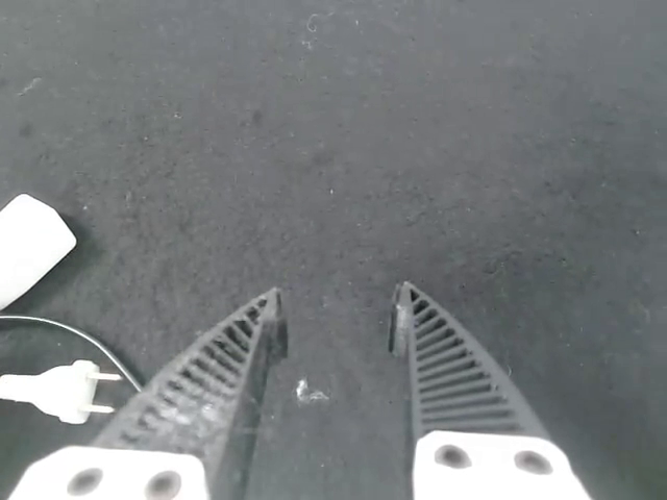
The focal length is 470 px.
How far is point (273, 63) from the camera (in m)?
0.256
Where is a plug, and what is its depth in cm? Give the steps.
Pixel: (57, 391)
Edges: (56, 366), (67, 423)
Size in the image = √((67 − 56)² + (423 − 366)²) = 58 px
Real size ≈ 2.3 cm
Distance = focal length × real size / size in the image = 470 × 2.3 / 58 = 18.6 cm
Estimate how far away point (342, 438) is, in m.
0.176
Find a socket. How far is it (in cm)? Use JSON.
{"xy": [26, 245], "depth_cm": 22.3}
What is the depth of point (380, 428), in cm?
17.5
